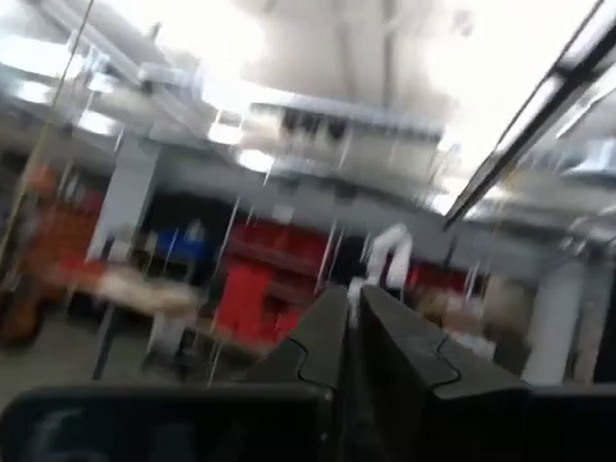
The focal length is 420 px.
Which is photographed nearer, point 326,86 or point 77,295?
point 326,86

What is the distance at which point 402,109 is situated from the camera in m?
3.933

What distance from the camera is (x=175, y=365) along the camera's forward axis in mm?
3779

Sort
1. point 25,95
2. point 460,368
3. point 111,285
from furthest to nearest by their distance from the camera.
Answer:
point 25,95 → point 111,285 → point 460,368

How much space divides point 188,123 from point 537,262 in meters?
4.286

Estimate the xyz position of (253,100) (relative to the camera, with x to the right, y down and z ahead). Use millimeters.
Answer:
(-577, -1389, 4464)

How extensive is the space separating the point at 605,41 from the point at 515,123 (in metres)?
1.013

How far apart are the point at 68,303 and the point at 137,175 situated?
167.5 cm

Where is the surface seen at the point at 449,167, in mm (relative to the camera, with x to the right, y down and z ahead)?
(1556, -695, 4505)

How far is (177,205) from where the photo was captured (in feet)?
16.529

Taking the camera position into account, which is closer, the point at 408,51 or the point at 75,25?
the point at 408,51

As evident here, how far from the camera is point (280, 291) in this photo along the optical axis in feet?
14.478

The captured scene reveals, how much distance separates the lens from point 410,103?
150.40 inches

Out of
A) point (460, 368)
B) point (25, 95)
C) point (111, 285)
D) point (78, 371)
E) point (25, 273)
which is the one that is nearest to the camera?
point (460, 368)

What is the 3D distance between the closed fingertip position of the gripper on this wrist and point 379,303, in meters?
0.017

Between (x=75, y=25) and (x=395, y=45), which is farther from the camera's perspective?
(x=75, y=25)

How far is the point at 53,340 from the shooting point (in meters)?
3.653

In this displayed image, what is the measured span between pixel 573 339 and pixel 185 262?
4350 mm

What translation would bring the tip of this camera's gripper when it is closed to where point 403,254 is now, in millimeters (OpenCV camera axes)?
(550, 120, 2319)

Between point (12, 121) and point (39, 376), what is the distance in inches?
110.98

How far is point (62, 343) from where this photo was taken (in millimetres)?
3643

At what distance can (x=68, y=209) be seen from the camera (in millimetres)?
4472

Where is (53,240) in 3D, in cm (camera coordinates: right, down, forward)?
(-254.2, 9.7, 420.6)

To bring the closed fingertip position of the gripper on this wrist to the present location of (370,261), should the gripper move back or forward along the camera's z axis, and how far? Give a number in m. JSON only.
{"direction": "forward", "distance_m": 2.398}

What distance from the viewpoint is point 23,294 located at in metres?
3.415

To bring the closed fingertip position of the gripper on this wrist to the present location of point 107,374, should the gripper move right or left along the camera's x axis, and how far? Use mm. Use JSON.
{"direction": "left", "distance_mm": 1567}

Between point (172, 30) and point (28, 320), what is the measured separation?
9.120 feet
